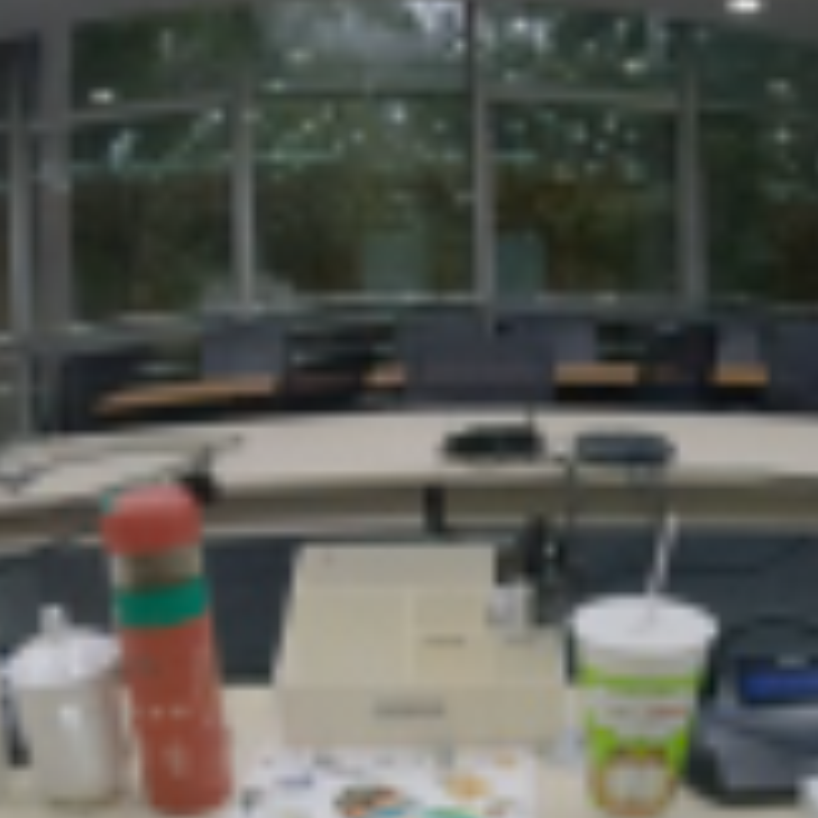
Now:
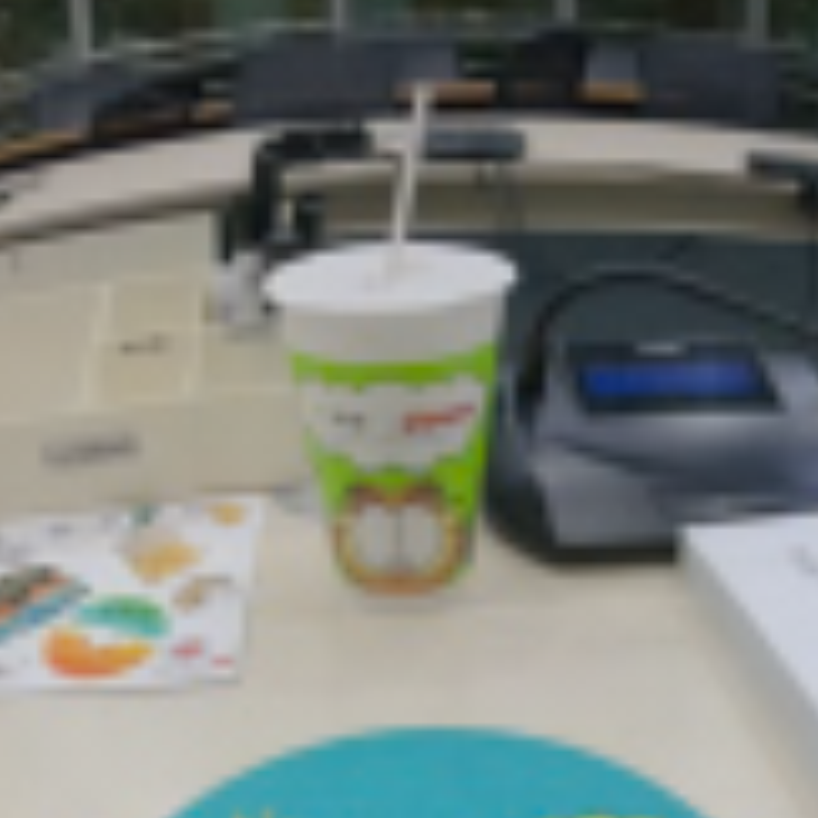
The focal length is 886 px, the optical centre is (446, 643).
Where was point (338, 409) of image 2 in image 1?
[613, 704]
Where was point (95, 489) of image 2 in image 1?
[409, 734]
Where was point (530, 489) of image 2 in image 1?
[708, 754]
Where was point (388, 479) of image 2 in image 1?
[637, 747]
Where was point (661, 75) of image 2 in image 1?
[782, 358]
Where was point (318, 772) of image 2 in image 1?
out of view
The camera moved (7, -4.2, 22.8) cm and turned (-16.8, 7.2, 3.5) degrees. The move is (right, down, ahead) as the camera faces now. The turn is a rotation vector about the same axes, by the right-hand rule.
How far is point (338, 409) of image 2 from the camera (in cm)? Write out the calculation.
Same point in image 1: (613, 704)
Lens distortion: small
Corrected for the turn = (613, 704) rotated by (16.8, -7.2, -3.5) degrees = (497, 435)
Shift in x = 497 - 338 = 159 px
Pixels from centre = 497 - 446 = 51 px
Depth = (focal length × move right - pixels from centre × move ahead) / shift = (886 × 7 - 51 × 22.8) / 159 = (6202 - 1162.8) / 159 = 5039.2 / 159 = 31.7 cm
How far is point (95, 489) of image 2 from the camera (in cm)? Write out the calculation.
Same point in image 1: (409, 734)
Lens distortion: too large to triangulate
Estimated depth ≈ 43.8 cm
